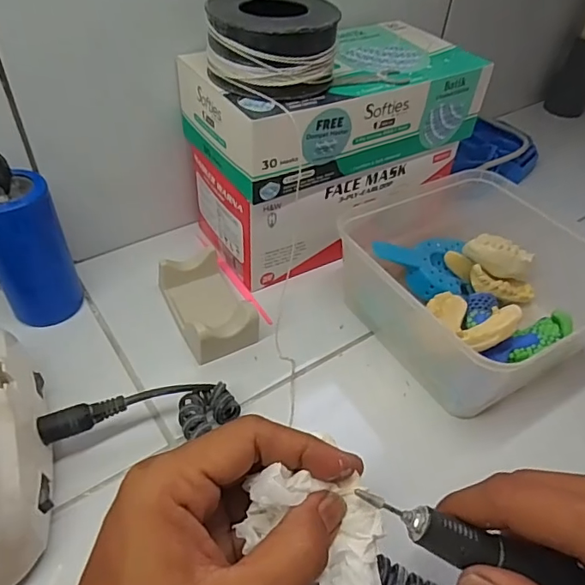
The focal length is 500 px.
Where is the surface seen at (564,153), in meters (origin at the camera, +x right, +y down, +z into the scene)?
(0.364, -0.185, 0.667)

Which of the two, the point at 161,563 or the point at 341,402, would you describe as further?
the point at 341,402

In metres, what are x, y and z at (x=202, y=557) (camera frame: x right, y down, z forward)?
(-0.035, 0.103, 0.193)

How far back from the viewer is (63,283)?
0.360 meters

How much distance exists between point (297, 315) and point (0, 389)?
0.661 ft

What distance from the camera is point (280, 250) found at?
0.383 metres

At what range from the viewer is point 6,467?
0.234 meters

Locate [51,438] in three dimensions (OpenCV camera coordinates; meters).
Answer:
(-0.132, 0.080, 0.273)

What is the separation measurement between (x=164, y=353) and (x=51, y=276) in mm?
96

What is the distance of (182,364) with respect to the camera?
1.140ft

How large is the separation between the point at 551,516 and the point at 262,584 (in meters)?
0.113

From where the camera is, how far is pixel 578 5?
0.587 meters

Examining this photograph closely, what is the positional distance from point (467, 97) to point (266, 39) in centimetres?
17.6

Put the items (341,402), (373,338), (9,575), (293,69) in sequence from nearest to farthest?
(9,575), (293,69), (341,402), (373,338)

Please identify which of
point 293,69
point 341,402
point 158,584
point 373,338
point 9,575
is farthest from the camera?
point 373,338

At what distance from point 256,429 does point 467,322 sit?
205 millimetres

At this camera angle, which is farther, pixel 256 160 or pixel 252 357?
pixel 252 357

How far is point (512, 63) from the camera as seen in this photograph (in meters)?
0.665

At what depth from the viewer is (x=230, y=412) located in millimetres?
313

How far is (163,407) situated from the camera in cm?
32.4

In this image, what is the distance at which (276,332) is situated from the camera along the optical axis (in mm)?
370

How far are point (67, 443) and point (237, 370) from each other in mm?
112

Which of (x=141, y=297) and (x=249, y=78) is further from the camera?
(x=141, y=297)
